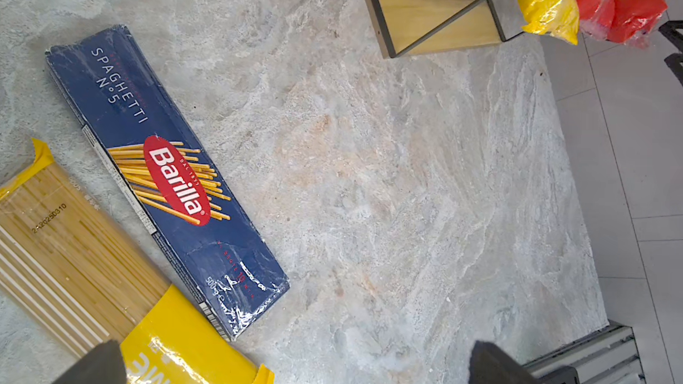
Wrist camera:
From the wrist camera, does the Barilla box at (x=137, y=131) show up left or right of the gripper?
left

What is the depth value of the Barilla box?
approximately 31.2 cm

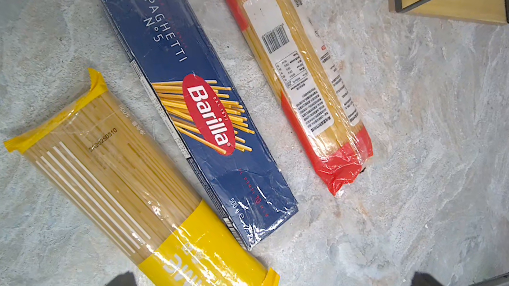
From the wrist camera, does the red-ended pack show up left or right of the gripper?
right

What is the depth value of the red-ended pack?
approximately 34.9 cm

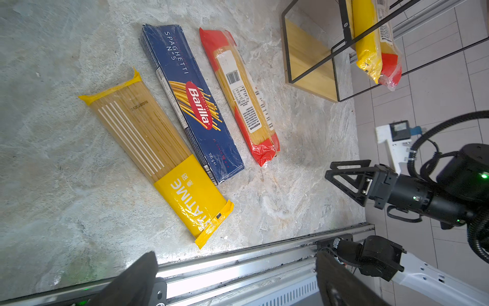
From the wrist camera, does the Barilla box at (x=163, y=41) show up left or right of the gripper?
left

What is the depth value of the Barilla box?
approximately 28.1 cm

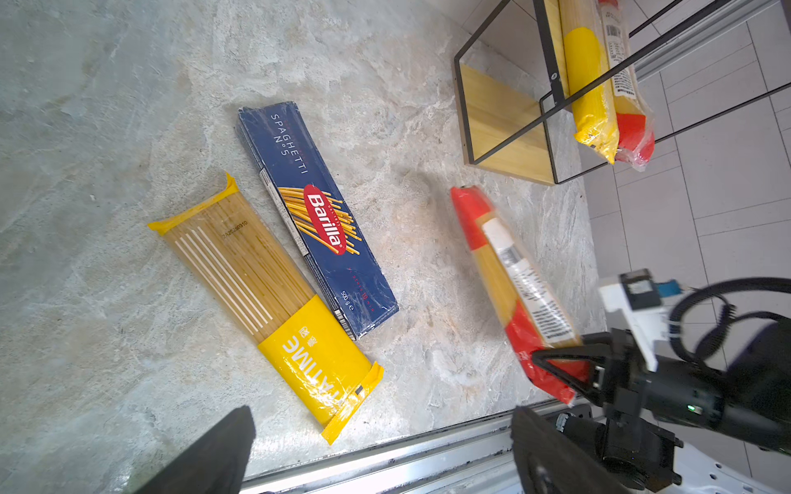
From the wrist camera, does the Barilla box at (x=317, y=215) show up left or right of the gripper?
left

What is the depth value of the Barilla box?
approximately 31.6 cm

